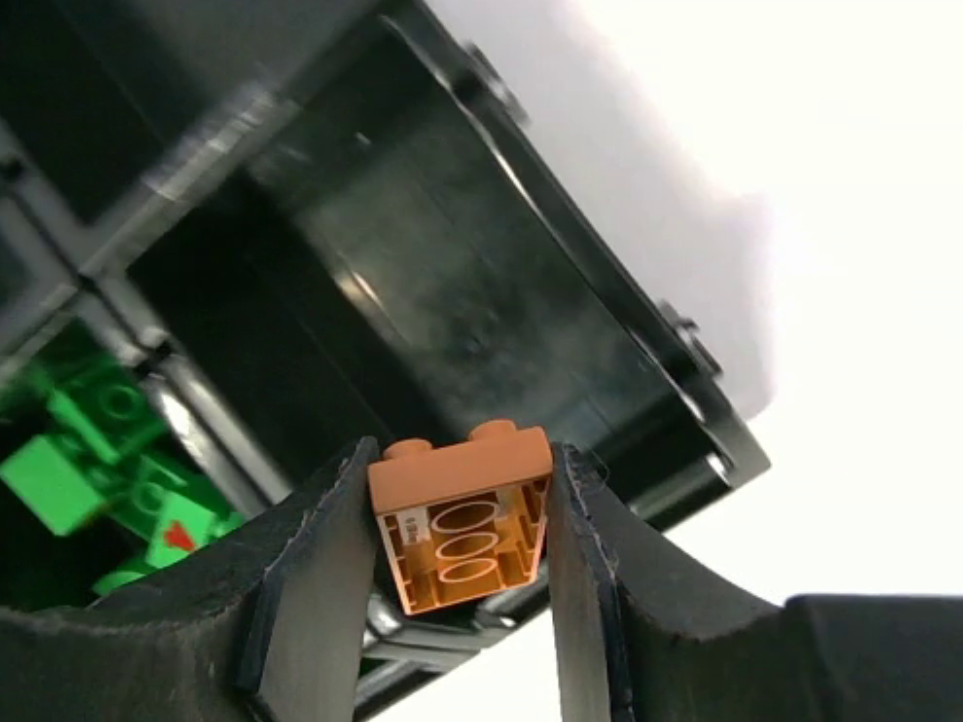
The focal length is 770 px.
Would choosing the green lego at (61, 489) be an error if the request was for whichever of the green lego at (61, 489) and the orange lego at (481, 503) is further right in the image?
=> Yes.
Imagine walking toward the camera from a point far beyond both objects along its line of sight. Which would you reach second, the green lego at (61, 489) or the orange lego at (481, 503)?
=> The orange lego.
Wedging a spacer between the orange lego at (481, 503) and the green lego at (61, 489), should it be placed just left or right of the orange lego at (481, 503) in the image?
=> Left.
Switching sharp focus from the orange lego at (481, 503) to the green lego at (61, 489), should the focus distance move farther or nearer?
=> Farther.
